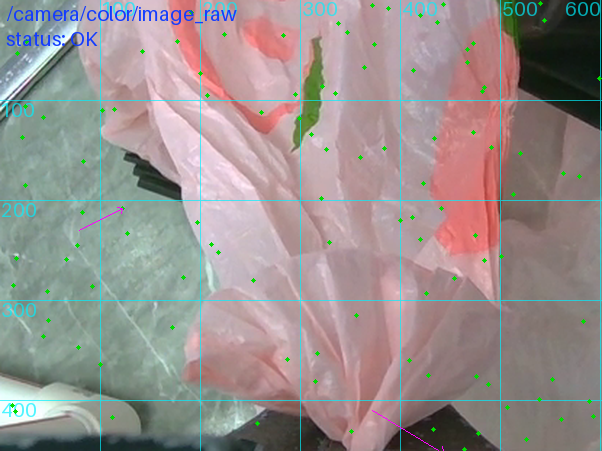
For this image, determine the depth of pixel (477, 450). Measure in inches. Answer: 2.9 inches.
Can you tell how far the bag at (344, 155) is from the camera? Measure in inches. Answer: 7.1 inches.
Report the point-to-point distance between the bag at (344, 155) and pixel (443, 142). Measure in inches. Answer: 1.1 inches.
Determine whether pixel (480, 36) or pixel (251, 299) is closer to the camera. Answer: Pixel (251, 299).
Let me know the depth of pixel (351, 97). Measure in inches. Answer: 7.2 inches.
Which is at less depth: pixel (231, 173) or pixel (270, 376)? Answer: Pixel (270, 376).
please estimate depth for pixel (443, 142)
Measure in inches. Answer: 7.0 inches.
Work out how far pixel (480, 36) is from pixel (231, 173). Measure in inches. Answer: 3.1 inches.
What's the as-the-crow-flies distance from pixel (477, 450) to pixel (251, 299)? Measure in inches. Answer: 2.1 inches.
